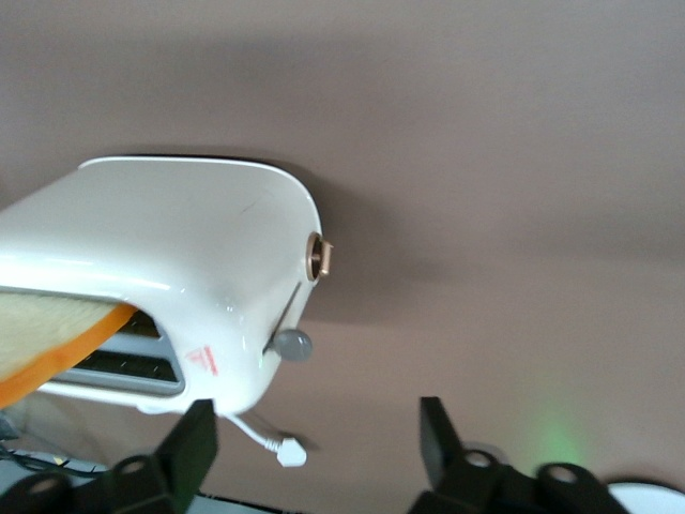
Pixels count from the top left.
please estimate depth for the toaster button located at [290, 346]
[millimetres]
250 millimetres

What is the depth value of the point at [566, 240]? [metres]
0.337 metres

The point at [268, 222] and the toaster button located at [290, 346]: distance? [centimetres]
7.7 centimetres

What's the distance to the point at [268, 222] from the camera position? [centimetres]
25.6 centimetres

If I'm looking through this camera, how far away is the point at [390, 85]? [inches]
11.7 inches

